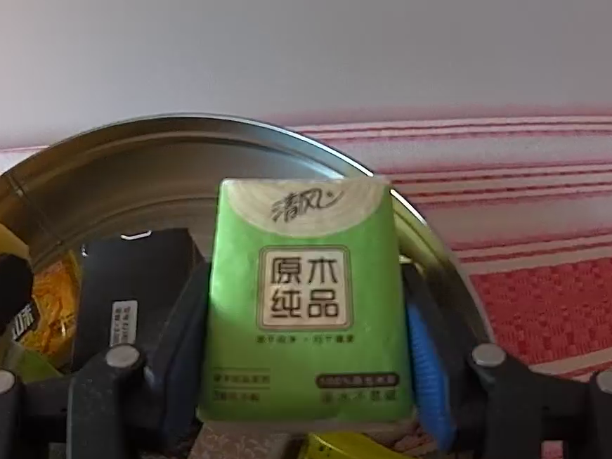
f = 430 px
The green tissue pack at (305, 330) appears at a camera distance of 85 mm.
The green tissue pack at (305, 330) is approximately 43 mm in width.
